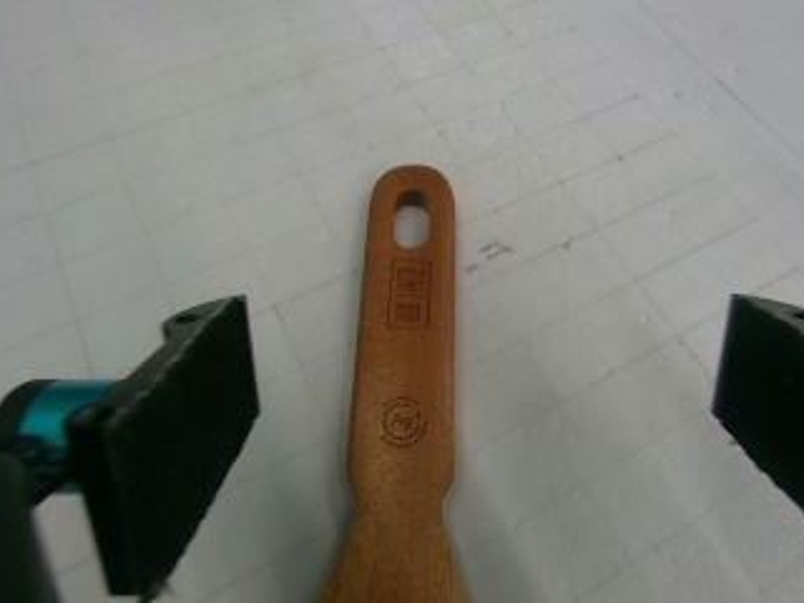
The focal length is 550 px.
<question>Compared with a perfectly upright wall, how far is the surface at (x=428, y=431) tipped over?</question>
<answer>88°</answer>
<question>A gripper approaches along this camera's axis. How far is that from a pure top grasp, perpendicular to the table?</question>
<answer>26°</answer>
